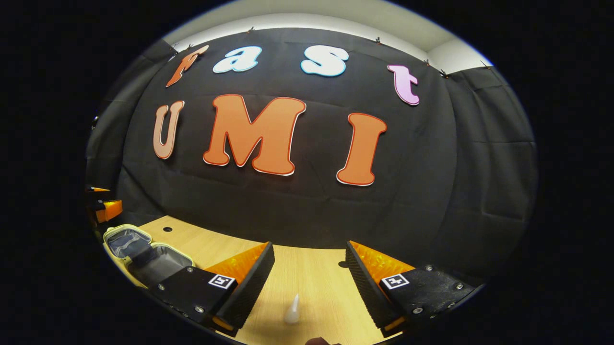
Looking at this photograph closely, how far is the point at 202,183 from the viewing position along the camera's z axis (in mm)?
503

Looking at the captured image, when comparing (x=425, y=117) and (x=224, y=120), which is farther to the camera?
(x=425, y=117)

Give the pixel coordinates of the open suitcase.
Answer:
[165,246]

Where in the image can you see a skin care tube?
(292, 309)

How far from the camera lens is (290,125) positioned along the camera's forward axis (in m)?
0.482

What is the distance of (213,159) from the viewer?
48.6cm

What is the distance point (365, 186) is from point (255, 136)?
17.50 inches

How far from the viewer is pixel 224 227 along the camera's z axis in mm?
561

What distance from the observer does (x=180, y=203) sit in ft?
1.676

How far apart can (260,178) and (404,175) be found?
1.886 ft

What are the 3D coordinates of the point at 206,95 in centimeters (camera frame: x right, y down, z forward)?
(-41.7, -38.2, 43.7)

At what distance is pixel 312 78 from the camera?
470 millimetres

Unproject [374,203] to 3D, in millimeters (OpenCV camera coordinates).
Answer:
(268, 121, 566)

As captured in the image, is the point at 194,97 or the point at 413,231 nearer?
the point at 194,97

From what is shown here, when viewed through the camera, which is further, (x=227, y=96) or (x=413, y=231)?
(x=413, y=231)

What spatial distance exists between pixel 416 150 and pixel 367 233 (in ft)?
1.545

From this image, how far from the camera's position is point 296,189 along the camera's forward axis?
0.533 meters

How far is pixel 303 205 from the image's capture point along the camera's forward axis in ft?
1.800

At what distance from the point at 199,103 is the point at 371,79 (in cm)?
72.3
